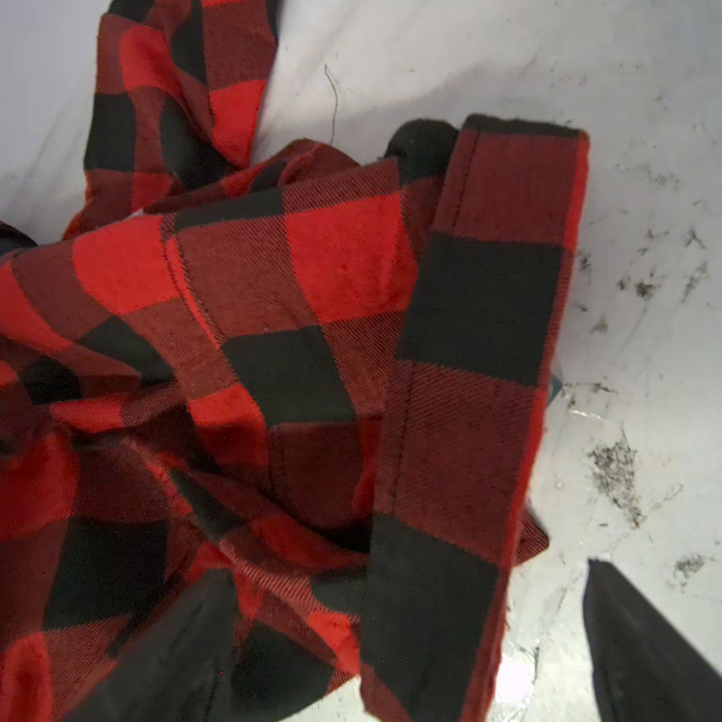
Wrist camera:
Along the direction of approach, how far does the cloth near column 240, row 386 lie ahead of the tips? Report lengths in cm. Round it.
10 centimeters

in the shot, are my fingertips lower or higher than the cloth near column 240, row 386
lower

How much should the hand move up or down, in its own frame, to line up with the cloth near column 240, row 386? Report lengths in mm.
down 21 millimeters

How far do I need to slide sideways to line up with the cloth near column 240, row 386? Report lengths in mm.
left 65 millimeters

